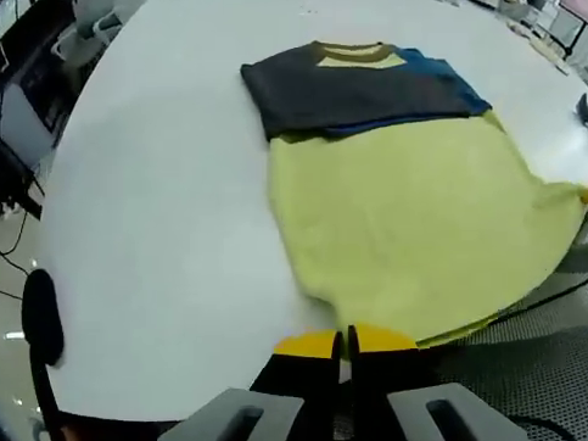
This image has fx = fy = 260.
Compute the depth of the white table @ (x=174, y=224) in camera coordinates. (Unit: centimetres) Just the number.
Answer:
21.8
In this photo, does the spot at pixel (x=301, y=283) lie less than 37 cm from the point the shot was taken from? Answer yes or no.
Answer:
Yes.
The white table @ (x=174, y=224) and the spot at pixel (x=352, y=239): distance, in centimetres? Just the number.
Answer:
15.8
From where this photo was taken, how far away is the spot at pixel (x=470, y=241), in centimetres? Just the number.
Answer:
20.3
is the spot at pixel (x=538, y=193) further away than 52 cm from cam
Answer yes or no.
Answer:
No.
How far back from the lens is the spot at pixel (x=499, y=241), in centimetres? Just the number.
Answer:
19.7
